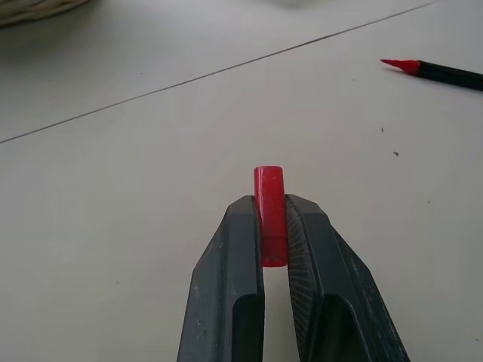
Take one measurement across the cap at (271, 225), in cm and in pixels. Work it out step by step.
Real span ≈ 3.4 cm
Endpoints: (267, 166), (275, 266)
Apparent span = sqrt((275 - 267)^2 + (266 - 166)^2) = 100 px
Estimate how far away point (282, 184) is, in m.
0.099
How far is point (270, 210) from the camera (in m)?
0.093
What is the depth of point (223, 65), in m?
0.209
